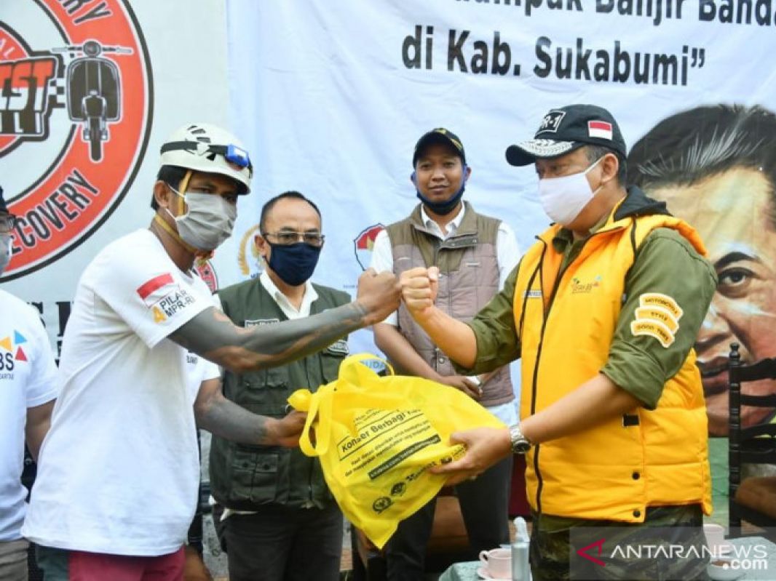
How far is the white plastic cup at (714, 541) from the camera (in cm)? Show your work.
Endpoints: (714, 523), (714, 558)
Real size ≈ 10.8 cm
Apparent size = 558 - 523 = 35 px
Focal length ≈ 790 px
Depth = focal length * real size / apparent size = 790 * 10.8 / 35 = 243.8 cm
